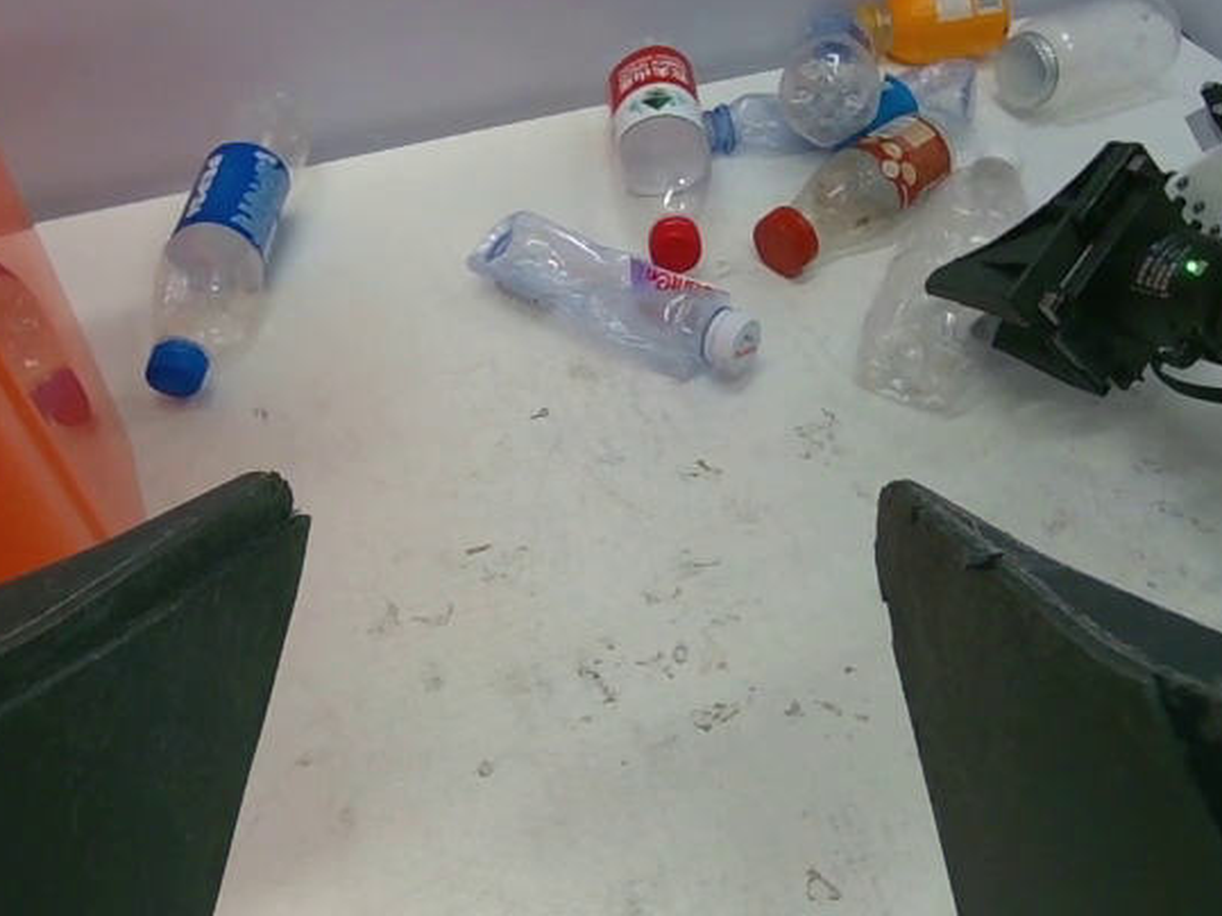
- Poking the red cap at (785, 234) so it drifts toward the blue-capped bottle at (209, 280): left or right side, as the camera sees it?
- right
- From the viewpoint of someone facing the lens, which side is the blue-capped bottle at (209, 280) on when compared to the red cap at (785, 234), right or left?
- right
